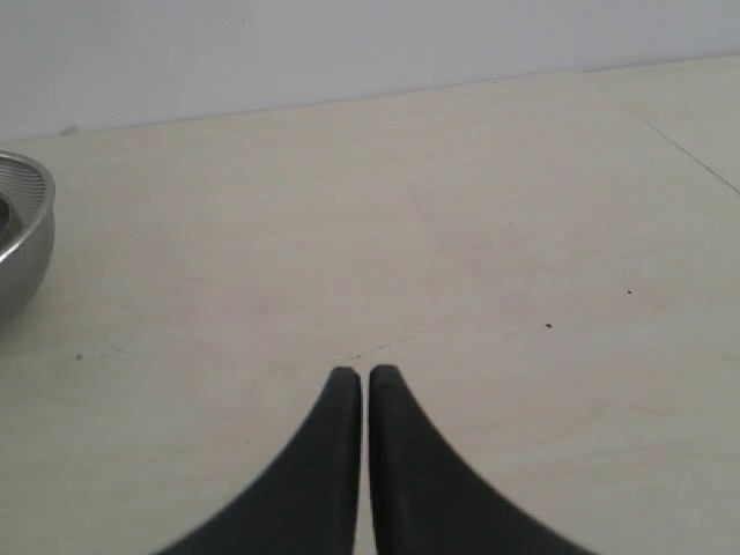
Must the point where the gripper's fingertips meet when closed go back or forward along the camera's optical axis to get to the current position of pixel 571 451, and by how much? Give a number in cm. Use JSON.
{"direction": "forward", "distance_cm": 17.8}

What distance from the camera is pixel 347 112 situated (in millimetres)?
662

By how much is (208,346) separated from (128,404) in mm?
58

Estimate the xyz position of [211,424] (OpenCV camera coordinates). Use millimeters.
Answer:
(-89, 98, 325)

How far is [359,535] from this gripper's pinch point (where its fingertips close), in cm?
17.9

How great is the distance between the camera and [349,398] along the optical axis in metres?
0.101

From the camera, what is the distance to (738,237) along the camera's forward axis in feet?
1.431

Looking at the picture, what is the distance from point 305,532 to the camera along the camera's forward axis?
0.206 ft

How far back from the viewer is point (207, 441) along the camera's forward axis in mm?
317

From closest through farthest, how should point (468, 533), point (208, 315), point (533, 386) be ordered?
point (468, 533) < point (533, 386) < point (208, 315)

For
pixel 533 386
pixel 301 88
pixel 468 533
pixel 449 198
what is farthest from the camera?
pixel 301 88

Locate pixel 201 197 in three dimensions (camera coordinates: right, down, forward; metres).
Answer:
(-0.154, -0.051, 0.528)

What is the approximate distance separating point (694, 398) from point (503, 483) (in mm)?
124

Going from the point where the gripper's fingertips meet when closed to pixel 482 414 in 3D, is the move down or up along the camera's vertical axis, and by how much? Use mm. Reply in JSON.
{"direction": "down", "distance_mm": 58}

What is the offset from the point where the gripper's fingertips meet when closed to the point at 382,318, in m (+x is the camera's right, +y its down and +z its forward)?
(0.010, 0.013, 0.265)

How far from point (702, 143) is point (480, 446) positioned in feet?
1.383

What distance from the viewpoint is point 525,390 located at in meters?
0.331

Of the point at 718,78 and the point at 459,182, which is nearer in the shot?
the point at 459,182

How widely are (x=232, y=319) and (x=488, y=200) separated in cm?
24.0

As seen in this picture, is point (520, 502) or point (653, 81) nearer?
point (520, 502)

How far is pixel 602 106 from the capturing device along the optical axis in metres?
0.636

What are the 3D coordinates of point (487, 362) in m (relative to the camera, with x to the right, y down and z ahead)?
(0.073, 0.067, 0.349)

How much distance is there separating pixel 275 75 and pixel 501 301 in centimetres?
38.6

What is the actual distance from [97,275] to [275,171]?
0.629 feet

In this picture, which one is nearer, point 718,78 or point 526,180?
point 526,180

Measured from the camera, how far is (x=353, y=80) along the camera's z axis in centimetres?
65.5

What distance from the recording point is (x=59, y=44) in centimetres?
57.1
